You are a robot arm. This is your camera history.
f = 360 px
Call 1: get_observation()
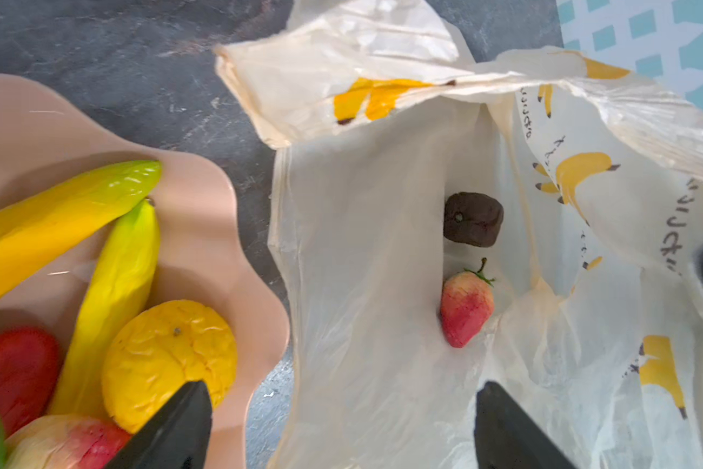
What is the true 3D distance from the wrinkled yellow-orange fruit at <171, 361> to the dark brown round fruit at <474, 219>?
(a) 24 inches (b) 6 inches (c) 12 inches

c

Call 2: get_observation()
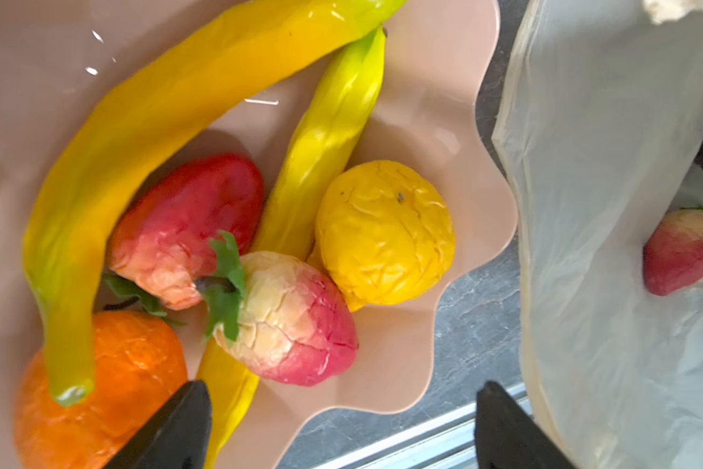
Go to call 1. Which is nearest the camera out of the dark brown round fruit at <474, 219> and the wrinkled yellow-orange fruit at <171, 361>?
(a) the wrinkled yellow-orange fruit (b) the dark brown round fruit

a

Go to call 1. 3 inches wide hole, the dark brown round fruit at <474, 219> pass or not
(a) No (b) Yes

b

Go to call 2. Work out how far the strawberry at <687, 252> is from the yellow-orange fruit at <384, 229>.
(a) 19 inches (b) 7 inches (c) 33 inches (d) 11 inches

d

